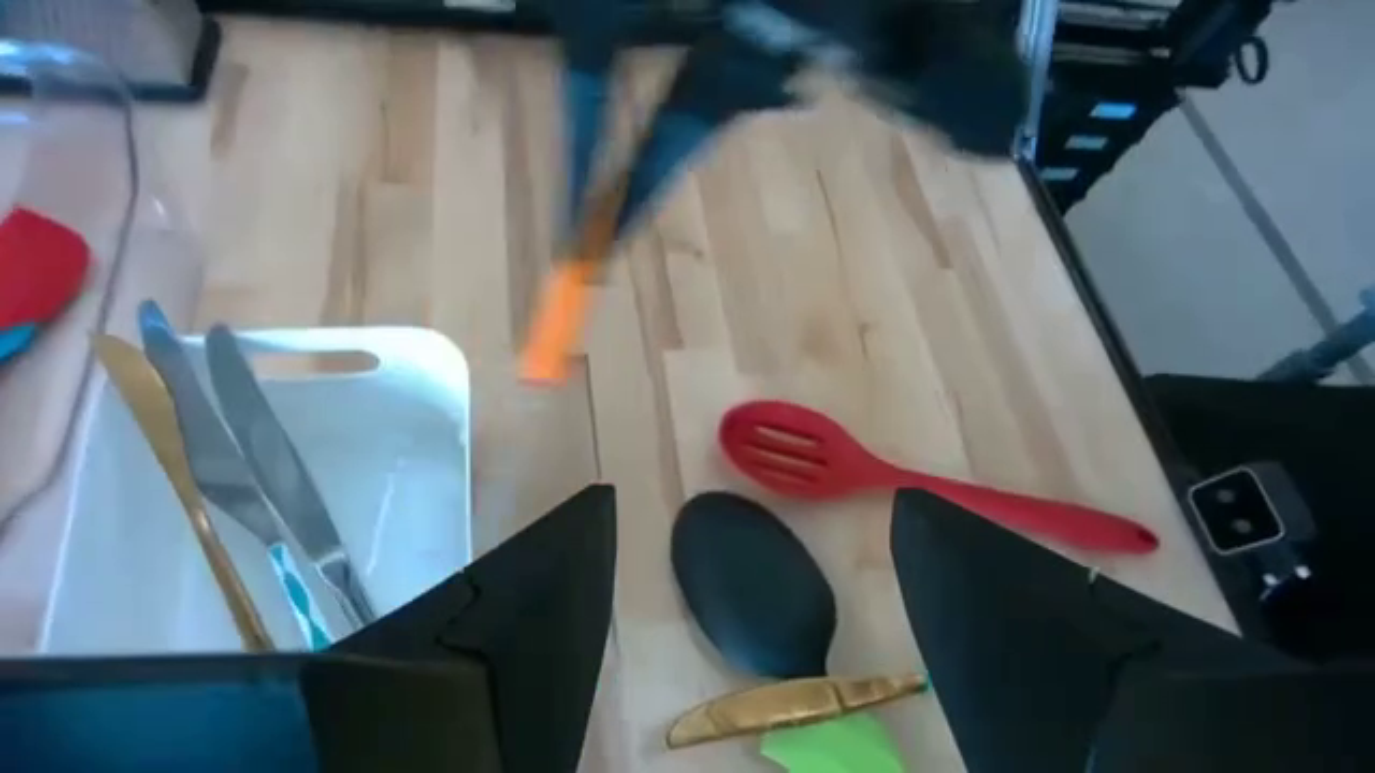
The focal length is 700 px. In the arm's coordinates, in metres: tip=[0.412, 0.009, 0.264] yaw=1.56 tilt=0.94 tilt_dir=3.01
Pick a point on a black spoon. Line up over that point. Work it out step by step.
Black spoon: at (750, 580)
Where the gripper would land: (629, 734)
Gap right in the image ≈ 0.054 m
Gap up in the image ≈ 0.067 m
Image right, in the arm's axes = (cos(yaw), sin(yaw)) = (cos(1.56), sin(1.56)) = (0.011, 1.000)
Image up, in the arm's axes = (-sin(yaw), cos(yaw)) = (-1.000, 0.011)
Move = gap right × image right + gap up × image up = 0.054 × (0.011, 1.000) + 0.067 × (-1.000, 0.011) = (-0.066, 0.055) m
Goal = tip + move = (0.412, 0.009) + (-0.066, 0.055) = (0.346, 0.064) m
Length of the move = √((-0.066)² + 0.055²) = 0.086 m
Lined up to begin with (within 0.02 m)? 0.086 ≥ 0.02, so no
